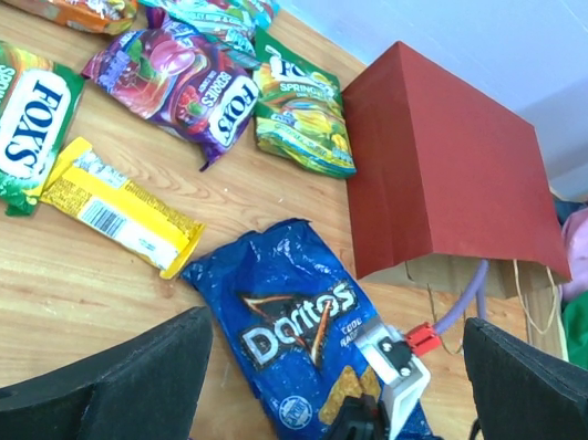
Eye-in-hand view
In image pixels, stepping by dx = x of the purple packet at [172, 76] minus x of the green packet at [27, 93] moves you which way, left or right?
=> right
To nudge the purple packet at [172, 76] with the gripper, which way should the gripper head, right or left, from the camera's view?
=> left
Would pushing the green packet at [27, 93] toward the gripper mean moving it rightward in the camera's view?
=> yes
